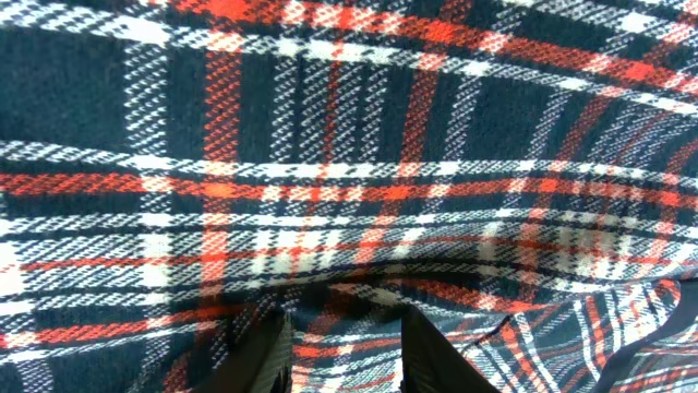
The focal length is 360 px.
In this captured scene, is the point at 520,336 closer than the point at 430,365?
No

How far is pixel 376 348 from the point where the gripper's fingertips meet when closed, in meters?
0.01

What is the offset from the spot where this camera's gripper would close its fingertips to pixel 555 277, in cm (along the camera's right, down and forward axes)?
(6.2, -1.0, 1.0)

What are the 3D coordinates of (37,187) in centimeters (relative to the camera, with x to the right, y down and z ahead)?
(-5.4, -0.2, 6.1)

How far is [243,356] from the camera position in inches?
2.60

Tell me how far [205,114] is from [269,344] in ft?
0.15

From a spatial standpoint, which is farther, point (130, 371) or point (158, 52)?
point (130, 371)

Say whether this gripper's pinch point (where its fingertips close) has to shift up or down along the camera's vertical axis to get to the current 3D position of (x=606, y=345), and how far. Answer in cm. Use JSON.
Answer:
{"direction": "down", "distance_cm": 2.4}

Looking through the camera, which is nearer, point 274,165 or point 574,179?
point 274,165

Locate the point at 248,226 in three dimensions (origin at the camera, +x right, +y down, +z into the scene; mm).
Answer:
(-22, 6, 75)

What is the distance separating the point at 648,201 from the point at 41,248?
151mm

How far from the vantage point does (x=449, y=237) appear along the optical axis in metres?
0.09

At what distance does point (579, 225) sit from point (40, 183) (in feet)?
0.42

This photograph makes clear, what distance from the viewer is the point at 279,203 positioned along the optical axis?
0.241 feet

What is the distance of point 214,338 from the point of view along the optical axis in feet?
0.29

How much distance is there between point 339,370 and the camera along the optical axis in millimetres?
97

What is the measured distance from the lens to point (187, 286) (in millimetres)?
79

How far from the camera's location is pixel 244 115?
64 mm

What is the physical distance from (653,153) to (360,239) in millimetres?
89

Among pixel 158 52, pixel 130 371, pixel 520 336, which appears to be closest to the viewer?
pixel 158 52

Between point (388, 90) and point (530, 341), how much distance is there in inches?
4.12

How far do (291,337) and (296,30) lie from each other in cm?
7.3

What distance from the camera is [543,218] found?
0.320 ft

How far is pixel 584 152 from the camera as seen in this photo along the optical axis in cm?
9.3

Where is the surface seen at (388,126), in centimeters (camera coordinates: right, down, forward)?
(0.8, -1.5, 7.2)

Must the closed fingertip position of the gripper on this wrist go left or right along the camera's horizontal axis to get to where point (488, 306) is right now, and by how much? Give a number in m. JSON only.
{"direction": "right", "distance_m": 0.039}

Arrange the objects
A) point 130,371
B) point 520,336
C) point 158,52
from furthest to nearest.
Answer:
point 520,336
point 130,371
point 158,52
